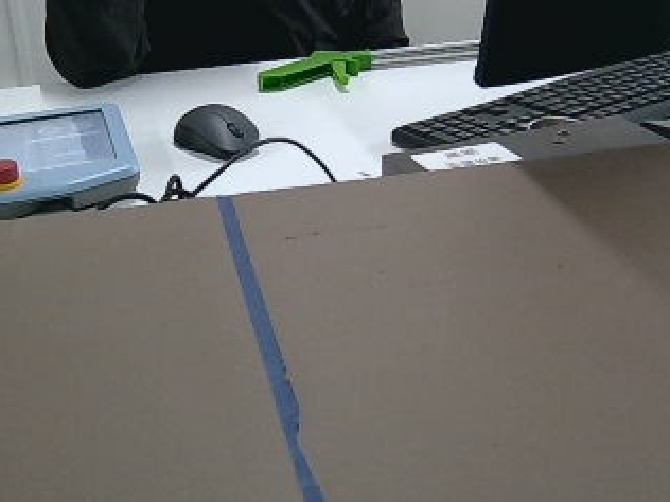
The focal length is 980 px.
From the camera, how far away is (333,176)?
3.130ft

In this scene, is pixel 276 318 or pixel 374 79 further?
pixel 374 79

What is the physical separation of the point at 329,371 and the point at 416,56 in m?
0.903

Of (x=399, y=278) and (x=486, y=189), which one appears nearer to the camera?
(x=399, y=278)

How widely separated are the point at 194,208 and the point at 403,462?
0.955 feet

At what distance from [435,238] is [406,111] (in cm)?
54.7

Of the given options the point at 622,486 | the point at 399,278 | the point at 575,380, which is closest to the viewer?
the point at 622,486

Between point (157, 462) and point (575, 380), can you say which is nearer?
point (157, 462)

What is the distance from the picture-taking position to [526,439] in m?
0.423

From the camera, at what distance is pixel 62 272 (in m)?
0.569

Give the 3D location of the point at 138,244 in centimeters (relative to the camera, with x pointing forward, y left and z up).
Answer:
(60.0, 12.1, 0.4)

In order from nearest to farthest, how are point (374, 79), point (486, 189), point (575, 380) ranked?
point (575, 380), point (486, 189), point (374, 79)

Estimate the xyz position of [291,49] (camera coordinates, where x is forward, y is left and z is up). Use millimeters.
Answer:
(1429, 64, 294)

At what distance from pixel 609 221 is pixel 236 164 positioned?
1.537ft

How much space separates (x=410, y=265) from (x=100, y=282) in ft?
0.584

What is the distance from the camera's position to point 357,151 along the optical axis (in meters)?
1.013

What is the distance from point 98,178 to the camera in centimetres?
89.0

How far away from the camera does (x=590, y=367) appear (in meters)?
0.472

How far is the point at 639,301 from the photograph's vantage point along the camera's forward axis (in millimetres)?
527

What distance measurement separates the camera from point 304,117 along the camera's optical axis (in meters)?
1.114

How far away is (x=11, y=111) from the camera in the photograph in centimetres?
116.8

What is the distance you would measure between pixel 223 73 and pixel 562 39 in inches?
24.81

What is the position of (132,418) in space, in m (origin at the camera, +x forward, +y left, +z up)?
(0.440, 0.092, -0.076)
